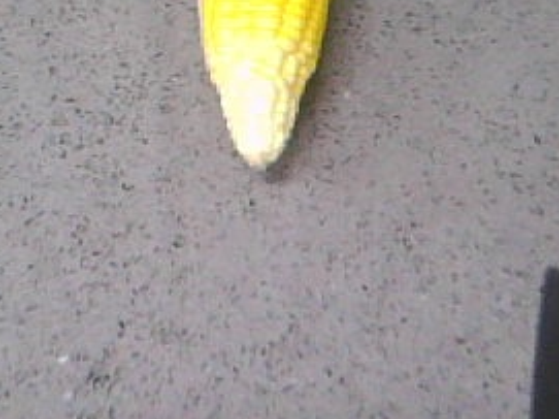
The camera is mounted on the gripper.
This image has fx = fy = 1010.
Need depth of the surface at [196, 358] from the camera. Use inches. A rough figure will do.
It's roughly 12 in from the lens.
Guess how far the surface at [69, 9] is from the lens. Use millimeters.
Its depth is about 352 mm.
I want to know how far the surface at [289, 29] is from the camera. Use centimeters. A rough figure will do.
Maybe 31 cm.
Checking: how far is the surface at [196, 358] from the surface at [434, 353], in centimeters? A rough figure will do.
Close to 7 cm.
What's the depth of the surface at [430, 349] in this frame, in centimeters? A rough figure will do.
Approximately 30 cm.
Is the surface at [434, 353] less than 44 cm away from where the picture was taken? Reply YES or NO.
YES
